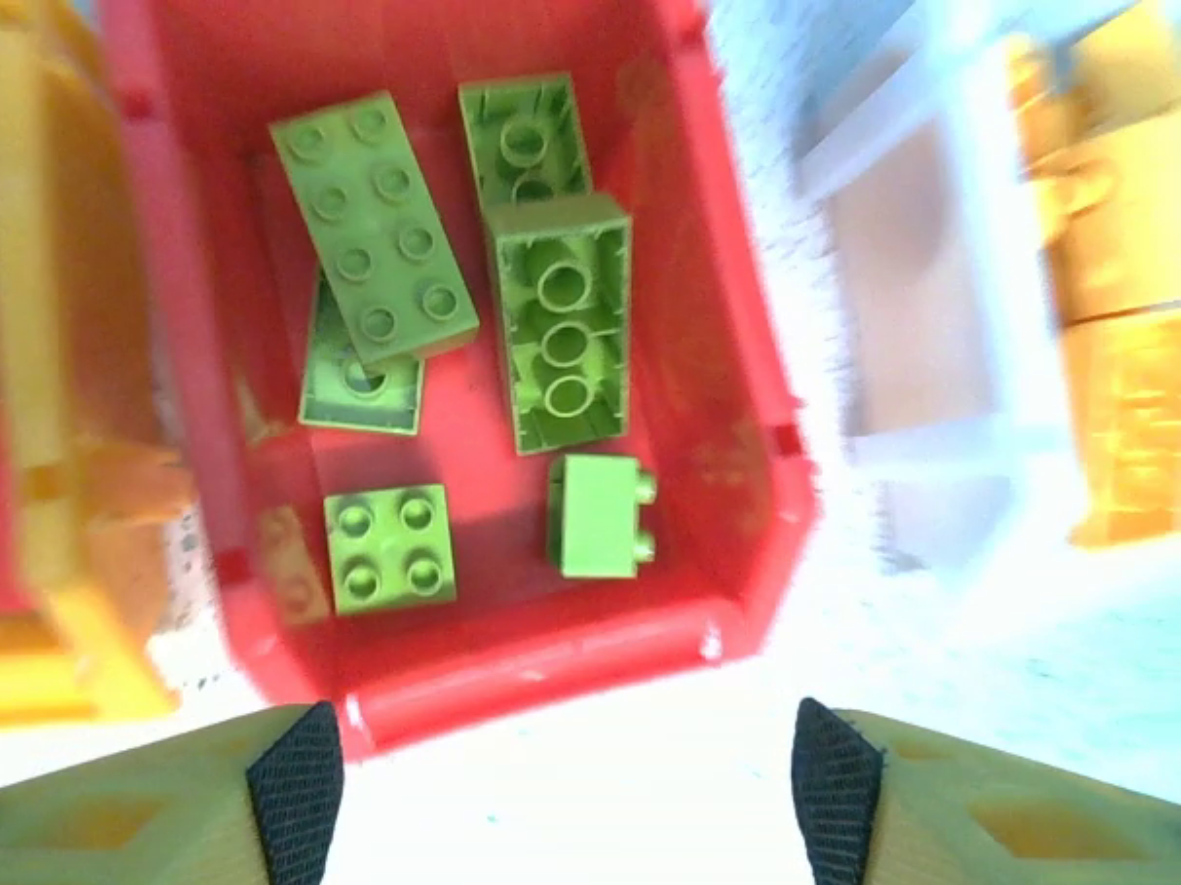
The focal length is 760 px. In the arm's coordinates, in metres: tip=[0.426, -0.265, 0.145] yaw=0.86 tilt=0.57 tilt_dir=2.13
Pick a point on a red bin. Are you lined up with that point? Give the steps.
Red bin: pixel (558, 667)
Going straight down, the gripper lands at: (498, 633)
Offset right in the picture ≈ 0.014 m
Offset up in the picture ≈ -0.009 m
Picture right, in the arm's axes = (cos(yaw), sin(yaw)) = (cos(0.86), sin(0.86)) = (0.652, 0.758)
Picture up, in the arm's axes = (-sin(yaw), cos(yaw)) = (-0.758, 0.652)
Move = offset right × picture right + offset up × picture up = 0.014 × (0.652, 0.758) + (-0.009) × (-0.758, 0.652) = (0.016, 0.005) m
Goal = tip + move = (0.426, -0.265) + (0.016, 0.005) = (0.442, -0.260) m
Distance to move = √(0.016² + 0.005²) = 0.017 m
Lined up (within 0.02 m)? 0.017 < 0.02, so yes
